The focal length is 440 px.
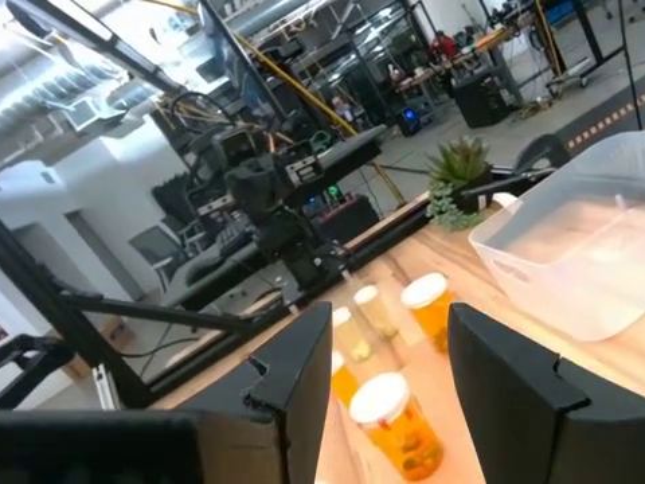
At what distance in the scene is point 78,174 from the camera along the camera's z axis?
189.03 inches

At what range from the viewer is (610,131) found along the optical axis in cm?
276.5

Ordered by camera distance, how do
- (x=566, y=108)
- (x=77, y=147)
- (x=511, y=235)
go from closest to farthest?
1. (x=511, y=235)
2. (x=566, y=108)
3. (x=77, y=147)

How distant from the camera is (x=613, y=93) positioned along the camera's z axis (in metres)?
3.368

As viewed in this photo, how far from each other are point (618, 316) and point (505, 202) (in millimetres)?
365

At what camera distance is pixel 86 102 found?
15.026 feet

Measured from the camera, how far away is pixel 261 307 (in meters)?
0.818

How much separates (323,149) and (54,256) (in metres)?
4.307

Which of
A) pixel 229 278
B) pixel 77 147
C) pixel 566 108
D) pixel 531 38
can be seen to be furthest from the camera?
pixel 77 147

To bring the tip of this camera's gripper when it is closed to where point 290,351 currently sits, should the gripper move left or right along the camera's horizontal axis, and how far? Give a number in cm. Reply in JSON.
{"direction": "left", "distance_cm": 2.4}

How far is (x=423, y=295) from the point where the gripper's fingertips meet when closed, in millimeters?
300

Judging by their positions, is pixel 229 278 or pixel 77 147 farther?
pixel 77 147

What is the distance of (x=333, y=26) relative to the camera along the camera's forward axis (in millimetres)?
4989

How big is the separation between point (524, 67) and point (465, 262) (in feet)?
15.274

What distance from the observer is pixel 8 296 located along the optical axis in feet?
15.438

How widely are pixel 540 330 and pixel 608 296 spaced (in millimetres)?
75

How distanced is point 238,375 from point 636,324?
34.8cm

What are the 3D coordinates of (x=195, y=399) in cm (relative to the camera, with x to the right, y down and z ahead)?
(-1.7, 2.2, 6.1)

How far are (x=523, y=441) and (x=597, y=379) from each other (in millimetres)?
15

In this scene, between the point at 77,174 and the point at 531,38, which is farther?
the point at 77,174

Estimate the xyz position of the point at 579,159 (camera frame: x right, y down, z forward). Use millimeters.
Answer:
(259, -83, 417)

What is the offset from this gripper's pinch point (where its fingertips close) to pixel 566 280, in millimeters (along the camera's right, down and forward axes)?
(155, 8, 187)

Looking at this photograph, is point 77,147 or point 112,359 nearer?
point 112,359

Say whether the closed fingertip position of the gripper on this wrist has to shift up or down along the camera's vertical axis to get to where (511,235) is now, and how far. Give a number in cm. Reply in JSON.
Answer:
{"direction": "up", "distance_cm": 2.5}

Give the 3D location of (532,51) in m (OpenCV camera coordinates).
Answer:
(2.163, -1.951, 4.295)

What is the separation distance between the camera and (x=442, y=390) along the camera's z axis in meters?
0.370

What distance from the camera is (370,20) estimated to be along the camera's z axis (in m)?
4.967
